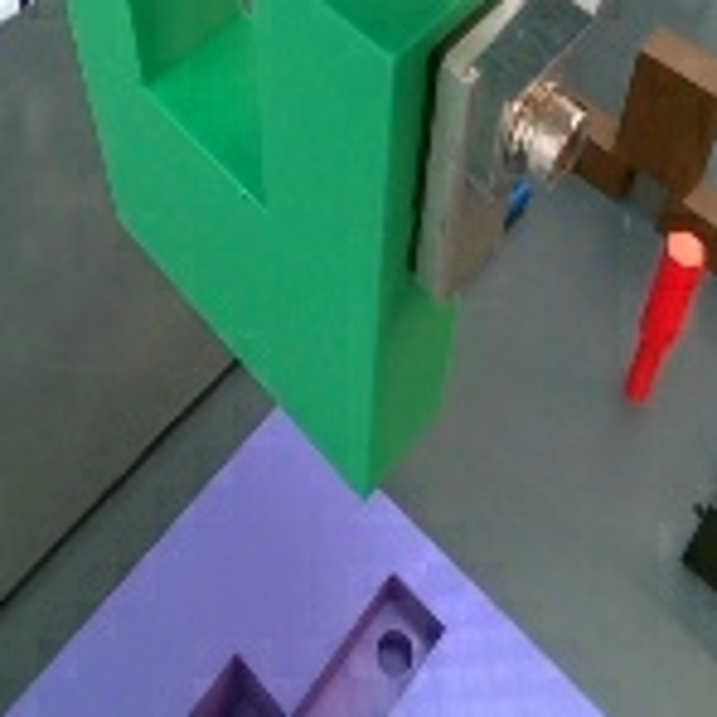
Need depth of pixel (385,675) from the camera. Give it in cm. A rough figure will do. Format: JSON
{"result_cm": 38}
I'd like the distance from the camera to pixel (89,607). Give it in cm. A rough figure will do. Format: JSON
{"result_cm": 43}
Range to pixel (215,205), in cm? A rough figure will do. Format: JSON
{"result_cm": 17}
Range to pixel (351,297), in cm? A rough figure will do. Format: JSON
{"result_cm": 15}
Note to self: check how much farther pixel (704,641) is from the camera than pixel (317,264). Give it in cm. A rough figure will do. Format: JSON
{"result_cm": 28}
